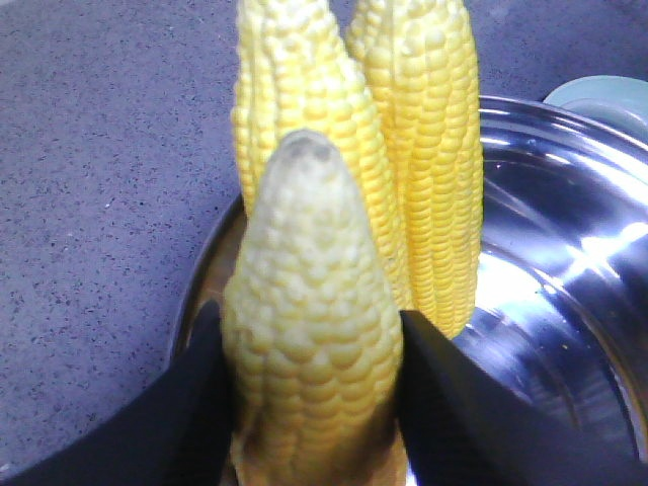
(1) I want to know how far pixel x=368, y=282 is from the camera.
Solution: About 9 centimeters.
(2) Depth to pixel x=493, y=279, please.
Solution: I'd say 27 centimeters.
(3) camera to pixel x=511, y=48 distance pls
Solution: 46 centimeters, roughly.
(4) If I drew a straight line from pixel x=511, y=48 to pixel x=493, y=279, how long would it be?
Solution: 29 centimeters
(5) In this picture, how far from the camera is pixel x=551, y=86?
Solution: Close to 44 centimeters.
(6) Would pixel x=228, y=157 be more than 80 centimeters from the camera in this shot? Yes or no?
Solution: No.
